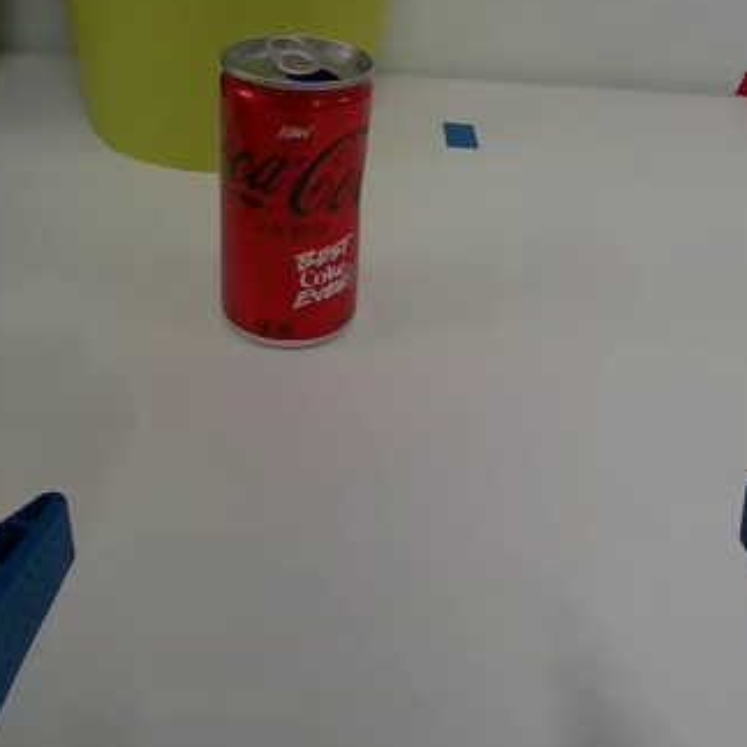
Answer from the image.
How much does the small red drink can measure along its longest side in cm?
Answer:
About 11.1 cm
Before I do anything, I need to know how wide the small red drink can is. Use cm.
Answer:
About 4.9 cm
What's the distance from my viewpoint to the small red drink can in cm?
Answer:
About 30.4 cm
